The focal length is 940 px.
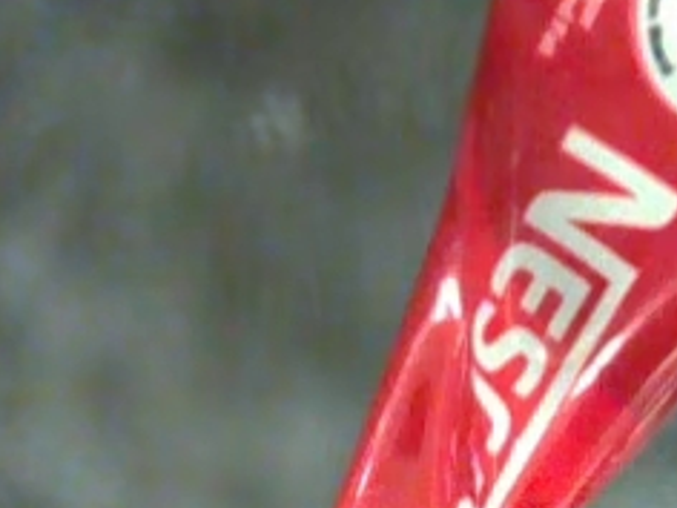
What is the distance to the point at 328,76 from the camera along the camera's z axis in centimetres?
14.2

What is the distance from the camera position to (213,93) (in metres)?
0.147

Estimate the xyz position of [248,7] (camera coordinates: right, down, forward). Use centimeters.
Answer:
(-1.2, -3.6, 14.2)

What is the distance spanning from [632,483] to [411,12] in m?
0.084

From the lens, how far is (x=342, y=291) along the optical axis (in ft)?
0.498

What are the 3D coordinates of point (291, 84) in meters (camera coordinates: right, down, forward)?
(-0.006, -0.025, 0.144)

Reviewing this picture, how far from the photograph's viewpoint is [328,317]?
15.4cm

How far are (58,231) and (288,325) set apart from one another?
1.56 inches

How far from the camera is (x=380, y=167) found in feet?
0.474

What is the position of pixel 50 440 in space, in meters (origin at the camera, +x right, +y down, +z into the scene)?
(-0.050, 0.033, 0.173)

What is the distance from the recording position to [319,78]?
142 mm

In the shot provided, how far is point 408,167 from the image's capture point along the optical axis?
0.143m

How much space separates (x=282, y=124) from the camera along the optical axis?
0.146 m

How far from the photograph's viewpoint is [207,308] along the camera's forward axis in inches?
6.23
